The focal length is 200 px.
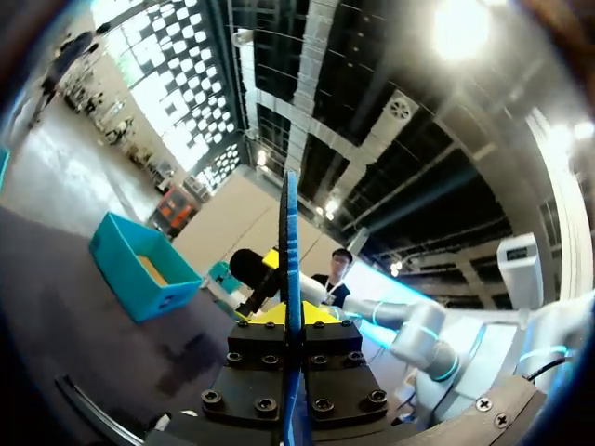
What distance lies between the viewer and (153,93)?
3393 mm

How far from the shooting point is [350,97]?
11.999 feet

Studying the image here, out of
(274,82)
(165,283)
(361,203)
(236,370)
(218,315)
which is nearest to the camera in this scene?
(236,370)

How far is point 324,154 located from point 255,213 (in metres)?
3.962

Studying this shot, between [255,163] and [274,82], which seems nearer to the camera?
[274,82]

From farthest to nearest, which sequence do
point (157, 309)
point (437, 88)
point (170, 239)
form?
1. point (170, 239)
2. point (437, 88)
3. point (157, 309)

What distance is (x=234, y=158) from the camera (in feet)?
25.214

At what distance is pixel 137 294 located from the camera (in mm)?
349

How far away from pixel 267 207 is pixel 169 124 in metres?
5.246

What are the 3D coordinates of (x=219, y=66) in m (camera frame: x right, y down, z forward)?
(-2.420, -5.165, 4.347)

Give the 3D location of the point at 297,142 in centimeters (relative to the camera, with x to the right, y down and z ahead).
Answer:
(4.8, -269.7, 582.7)

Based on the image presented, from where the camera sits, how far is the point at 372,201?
5.823 m

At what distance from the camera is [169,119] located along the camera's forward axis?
4604 millimetres

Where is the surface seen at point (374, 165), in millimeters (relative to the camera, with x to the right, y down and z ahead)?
(2099, -1652, 4773)

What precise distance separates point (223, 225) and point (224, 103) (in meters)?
6.009

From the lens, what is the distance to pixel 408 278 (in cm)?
642.7

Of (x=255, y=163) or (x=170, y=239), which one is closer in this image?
(x=170, y=239)

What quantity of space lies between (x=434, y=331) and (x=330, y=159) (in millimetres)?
5854

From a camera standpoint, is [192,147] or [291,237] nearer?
[291,237]

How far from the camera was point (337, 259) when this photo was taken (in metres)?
1.888

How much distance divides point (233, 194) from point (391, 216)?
4386 millimetres

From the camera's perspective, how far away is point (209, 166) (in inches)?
274.78

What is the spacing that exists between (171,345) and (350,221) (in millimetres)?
7212
